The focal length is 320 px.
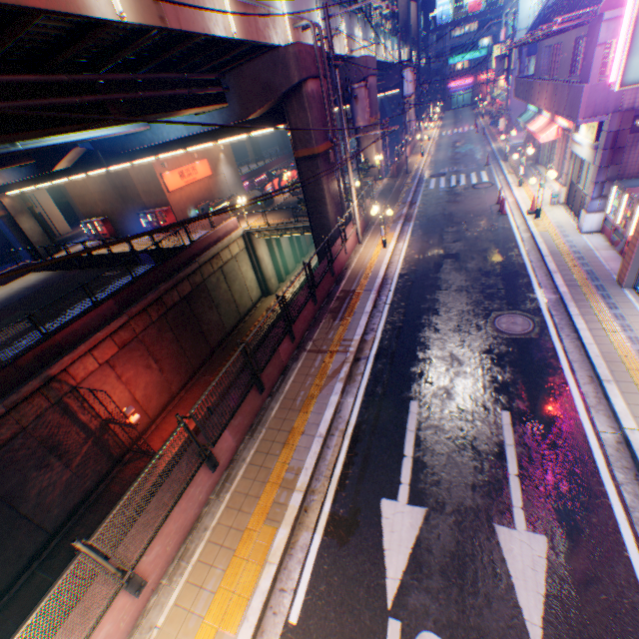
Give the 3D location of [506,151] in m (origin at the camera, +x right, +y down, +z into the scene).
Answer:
(14.83, -13.33, 25.31)

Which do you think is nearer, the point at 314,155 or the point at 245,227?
the point at 314,155

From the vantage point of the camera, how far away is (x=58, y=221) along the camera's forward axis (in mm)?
42344

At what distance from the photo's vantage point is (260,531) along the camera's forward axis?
21.2 ft

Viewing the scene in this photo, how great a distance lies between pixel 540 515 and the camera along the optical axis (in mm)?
5848

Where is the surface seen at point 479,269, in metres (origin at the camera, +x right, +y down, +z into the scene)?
(6.74, -2.12, 13.44)

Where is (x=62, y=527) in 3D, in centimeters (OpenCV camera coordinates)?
(-1126, 912, 1399)

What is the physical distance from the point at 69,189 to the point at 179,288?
76.5ft

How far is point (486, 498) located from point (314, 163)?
1648cm

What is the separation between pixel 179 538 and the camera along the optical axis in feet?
21.2

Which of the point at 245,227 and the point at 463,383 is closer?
the point at 463,383

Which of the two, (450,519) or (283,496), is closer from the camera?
(450,519)

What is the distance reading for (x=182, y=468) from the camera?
687 cm

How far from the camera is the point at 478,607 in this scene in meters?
5.03

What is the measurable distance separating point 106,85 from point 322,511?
14.3m

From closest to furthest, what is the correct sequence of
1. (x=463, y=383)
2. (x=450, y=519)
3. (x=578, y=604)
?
1. (x=578, y=604)
2. (x=450, y=519)
3. (x=463, y=383)

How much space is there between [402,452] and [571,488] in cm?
317

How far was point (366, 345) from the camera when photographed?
427 inches

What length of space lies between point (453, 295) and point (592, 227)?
695 centimetres

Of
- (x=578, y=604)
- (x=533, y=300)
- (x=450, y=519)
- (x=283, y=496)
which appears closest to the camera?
(x=578, y=604)

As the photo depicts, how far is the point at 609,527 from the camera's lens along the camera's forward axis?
5.50 metres

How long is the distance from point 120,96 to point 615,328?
16.8m

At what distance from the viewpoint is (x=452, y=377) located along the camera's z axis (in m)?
8.93
